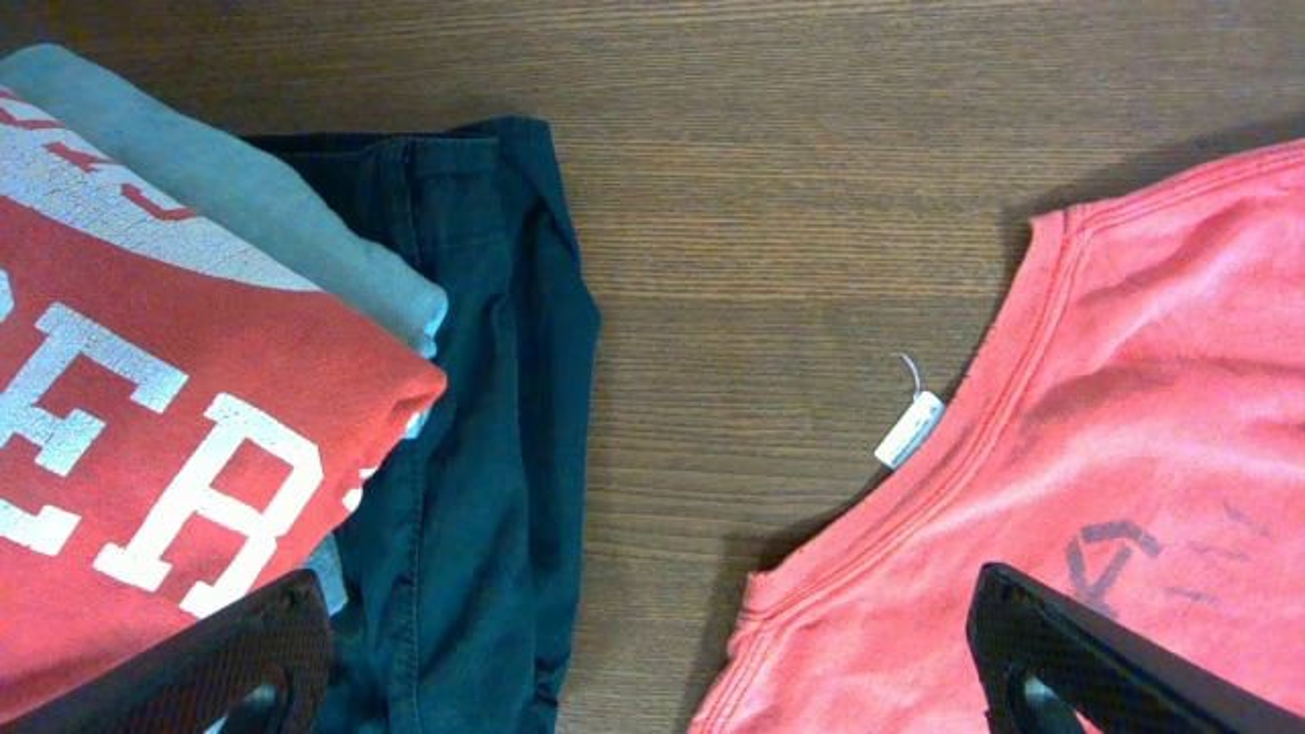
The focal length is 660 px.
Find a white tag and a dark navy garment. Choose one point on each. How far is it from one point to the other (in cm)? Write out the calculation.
White tag: pixel (918, 421), depth ~ 25.3 cm
Dark navy garment: pixel (459, 537), depth ~ 22.3 cm
Difference across the image ~ 17.1 cm
Depth difference = 25.3 - 22.3 = 3.0 cm
Distance = sqrt(difference across the image**2 + depth difference**2) = sqrt(17.1**2 + 3.0**2) = 17.4 cm
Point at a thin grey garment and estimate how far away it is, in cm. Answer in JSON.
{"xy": [200, 164], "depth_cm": 20.1}
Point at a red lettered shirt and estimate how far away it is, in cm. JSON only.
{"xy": [211, 396], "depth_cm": 16.4}
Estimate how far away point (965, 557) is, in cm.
24.7
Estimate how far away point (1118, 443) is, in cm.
24.3
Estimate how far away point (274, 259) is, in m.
0.197
